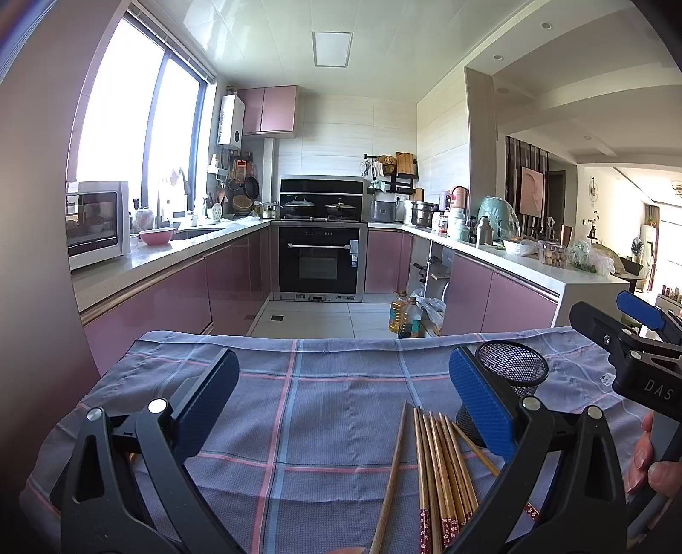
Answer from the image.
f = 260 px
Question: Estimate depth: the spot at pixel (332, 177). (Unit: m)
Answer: 2.621 metres

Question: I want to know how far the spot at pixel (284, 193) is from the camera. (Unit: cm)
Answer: 260.6 centimetres

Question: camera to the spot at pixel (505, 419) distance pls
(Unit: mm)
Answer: 61 millimetres

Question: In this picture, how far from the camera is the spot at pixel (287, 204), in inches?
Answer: 97.2 inches

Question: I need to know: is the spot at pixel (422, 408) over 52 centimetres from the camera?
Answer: No

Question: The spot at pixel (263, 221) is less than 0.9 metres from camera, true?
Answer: No

